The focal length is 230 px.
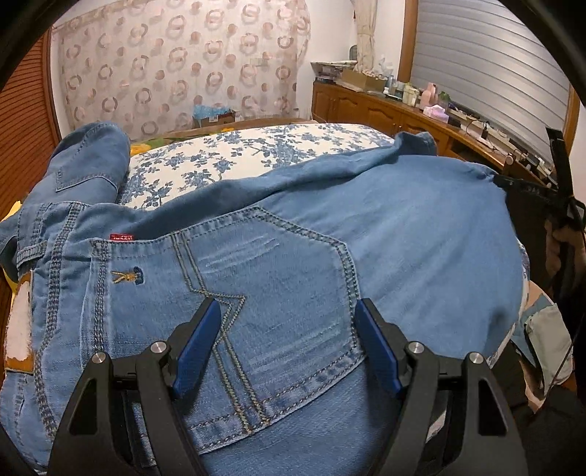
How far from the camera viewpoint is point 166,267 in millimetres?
130

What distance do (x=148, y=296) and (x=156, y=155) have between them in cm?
29.4

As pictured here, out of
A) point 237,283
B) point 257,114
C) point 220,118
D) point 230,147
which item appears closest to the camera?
point 237,283

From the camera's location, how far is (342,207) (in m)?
0.183

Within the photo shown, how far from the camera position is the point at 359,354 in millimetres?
94

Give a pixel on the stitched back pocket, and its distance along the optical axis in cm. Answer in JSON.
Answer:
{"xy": [286, 278], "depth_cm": 12.9}

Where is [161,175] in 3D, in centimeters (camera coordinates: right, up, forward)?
(-16.7, 9.5, 25.7)

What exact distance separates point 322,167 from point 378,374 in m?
0.193

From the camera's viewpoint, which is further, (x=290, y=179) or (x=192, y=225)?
(x=290, y=179)

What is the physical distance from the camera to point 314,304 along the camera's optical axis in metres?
0.117

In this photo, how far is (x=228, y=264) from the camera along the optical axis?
13.6 centimetres

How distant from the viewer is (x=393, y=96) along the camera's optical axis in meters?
1.350

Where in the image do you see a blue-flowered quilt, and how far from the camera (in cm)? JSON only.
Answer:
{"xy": [256, 154], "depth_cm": 30.3}

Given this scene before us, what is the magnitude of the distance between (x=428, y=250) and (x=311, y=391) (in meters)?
0.122

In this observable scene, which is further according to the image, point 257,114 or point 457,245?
point 257,114

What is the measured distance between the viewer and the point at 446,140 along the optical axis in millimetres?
961

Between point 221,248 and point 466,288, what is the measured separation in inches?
6.55

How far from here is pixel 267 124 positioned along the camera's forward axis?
1271 millimetres

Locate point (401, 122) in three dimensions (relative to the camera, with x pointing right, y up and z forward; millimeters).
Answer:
(742, 818, 1196)
